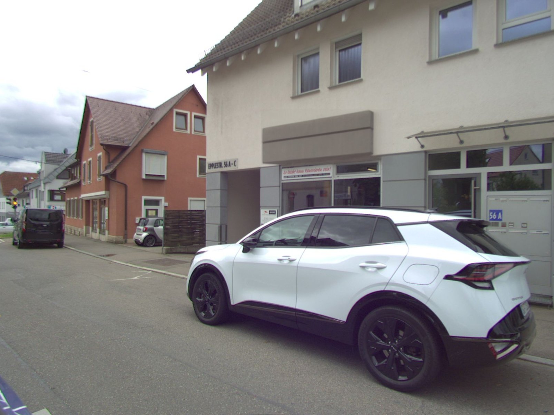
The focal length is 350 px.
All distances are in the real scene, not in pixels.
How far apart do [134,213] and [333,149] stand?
1530 centimetres

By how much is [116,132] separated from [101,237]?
261 inches

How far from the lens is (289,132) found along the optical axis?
30.1 ft

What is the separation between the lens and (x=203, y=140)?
74.8ft

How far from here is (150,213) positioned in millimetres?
20824

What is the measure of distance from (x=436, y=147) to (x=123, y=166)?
1739 centimetres

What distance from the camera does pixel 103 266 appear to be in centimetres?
1093

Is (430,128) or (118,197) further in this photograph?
(118,197)

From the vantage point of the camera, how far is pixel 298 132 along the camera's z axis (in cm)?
897

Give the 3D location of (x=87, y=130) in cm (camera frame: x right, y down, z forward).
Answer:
(-1381, -545, 2464)

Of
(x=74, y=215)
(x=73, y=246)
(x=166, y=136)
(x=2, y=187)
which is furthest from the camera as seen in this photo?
(x=2, y=187)

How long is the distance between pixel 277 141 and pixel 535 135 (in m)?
5.50

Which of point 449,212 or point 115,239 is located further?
point 115,239

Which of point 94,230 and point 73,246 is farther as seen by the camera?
point 94,230

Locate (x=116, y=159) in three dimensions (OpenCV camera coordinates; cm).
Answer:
(-980, -287, 2074)

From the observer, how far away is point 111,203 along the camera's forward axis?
66.1 ft

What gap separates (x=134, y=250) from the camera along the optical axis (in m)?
15.9

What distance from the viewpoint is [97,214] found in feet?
76.9

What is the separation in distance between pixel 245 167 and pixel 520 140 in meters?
6.63

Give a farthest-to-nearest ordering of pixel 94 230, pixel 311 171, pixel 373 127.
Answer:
1. pixel 94 230
2. pixel 311 171
3. pixel 373 127

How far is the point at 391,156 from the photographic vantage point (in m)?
7.50

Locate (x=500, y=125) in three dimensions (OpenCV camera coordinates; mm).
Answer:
(3959, -1424, 6254)

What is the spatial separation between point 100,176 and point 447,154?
2001cm
